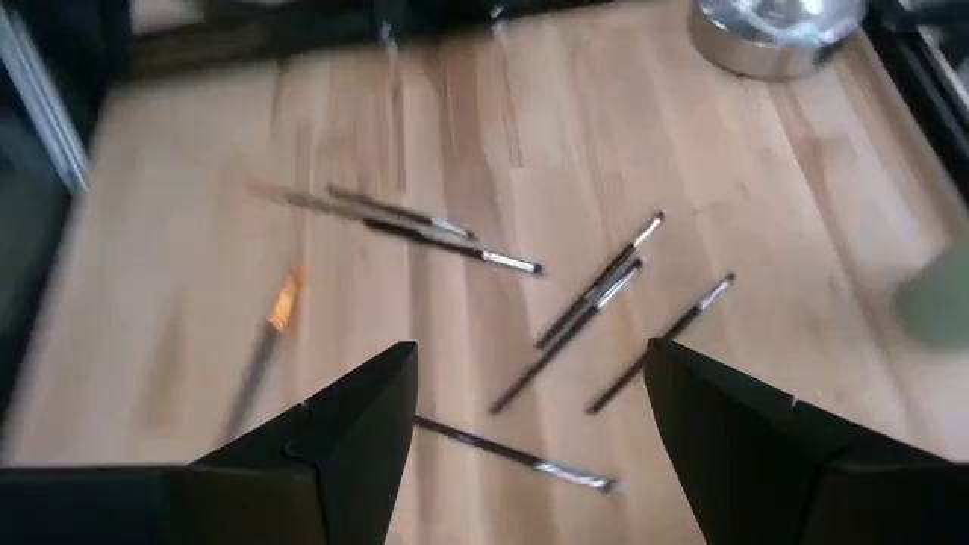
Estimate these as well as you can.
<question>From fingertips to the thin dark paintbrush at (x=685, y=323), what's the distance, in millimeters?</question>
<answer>About 257 millimeters.</answer>
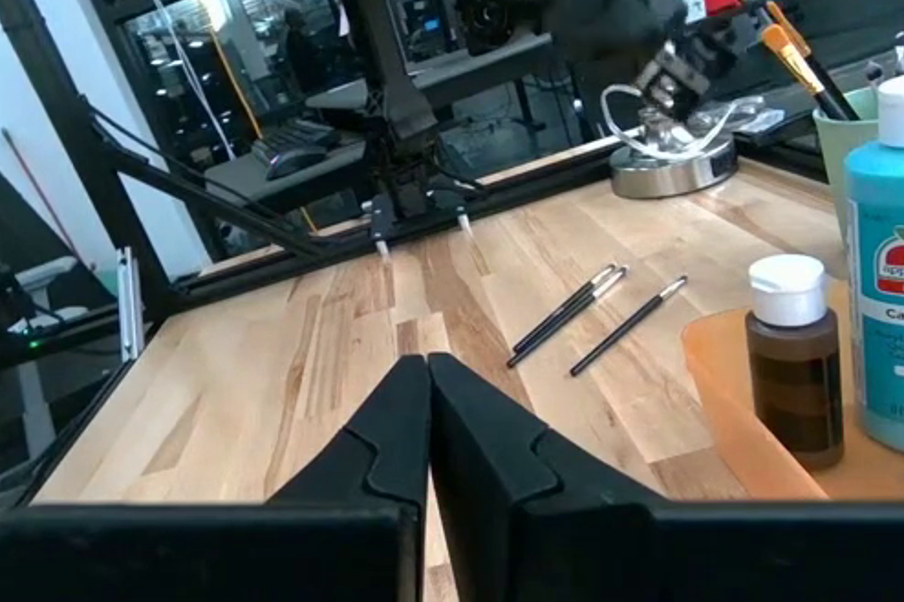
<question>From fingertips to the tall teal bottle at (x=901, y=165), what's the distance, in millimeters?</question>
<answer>About 221 millimeters.</answer>
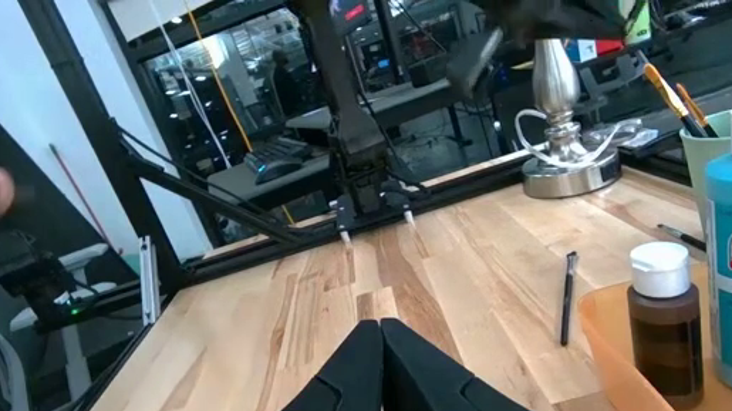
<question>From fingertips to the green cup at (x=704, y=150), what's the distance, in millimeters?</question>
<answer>About 388 millimeters.</answer>
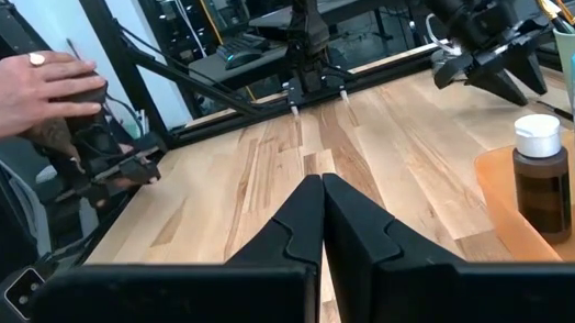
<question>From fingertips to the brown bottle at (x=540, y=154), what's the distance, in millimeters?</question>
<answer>About 212 millimeters.</answer>
